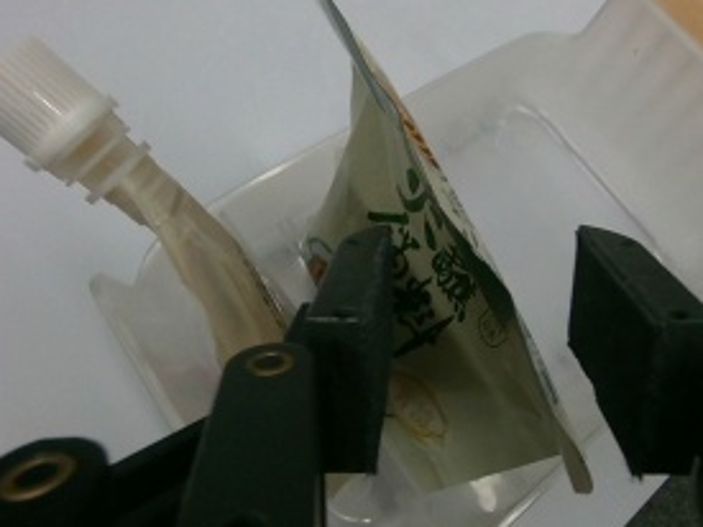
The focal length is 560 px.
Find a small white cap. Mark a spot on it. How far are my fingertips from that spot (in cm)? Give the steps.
Where the fingertips would meet: pixel (479, 277), depth ≈ 11.2 cm
Small white cap: pixel (24, 93), depth ≈ 9.2 cm
Ahead = object depth - fingertip depth = 9.2 - 11.2 = -2.0 cm
Right of the fingertips ≈ -7.8 cm
Down from the fingertips ≈ -3.2 cm
Straight-line distance = √(ahead² + right² + down²) = √((-2.0)² + (-7.8)² + (-3.2)²) = 8.7 cm
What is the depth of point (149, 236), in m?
0.250
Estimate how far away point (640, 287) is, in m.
0.079
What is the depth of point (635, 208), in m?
0.294
